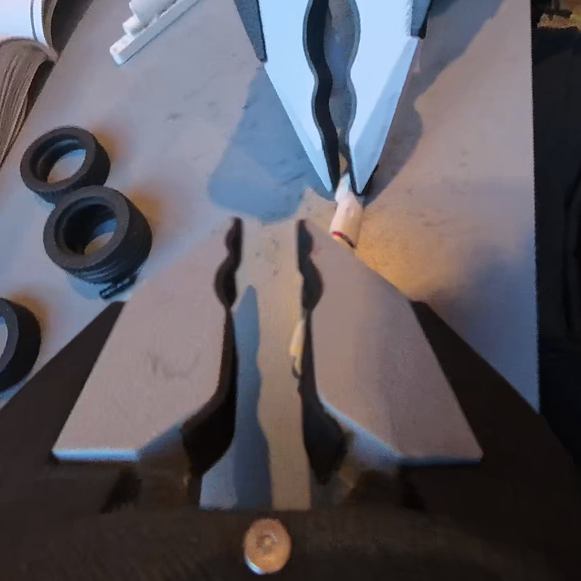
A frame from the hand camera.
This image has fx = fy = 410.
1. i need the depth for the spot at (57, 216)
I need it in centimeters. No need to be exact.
18 cm.
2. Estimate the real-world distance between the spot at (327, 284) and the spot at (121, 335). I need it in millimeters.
48 mm.
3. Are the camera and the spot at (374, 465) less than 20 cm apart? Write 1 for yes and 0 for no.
1
